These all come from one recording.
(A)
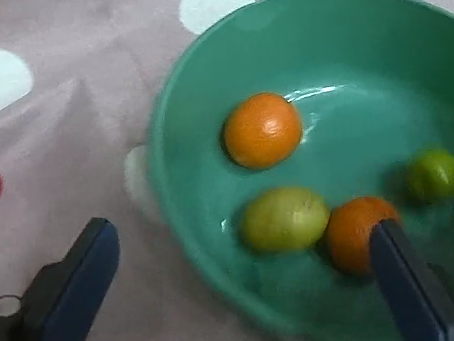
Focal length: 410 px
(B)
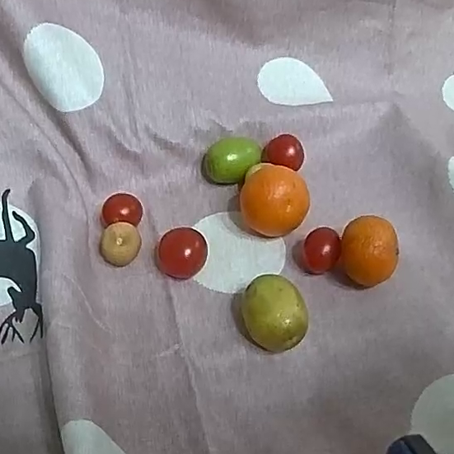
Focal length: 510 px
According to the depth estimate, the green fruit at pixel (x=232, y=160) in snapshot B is 13.7 inches from the camera.
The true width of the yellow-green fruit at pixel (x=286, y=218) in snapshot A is 1.8 inches.
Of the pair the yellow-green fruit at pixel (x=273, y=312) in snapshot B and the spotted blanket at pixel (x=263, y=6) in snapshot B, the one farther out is the spotted blanket.
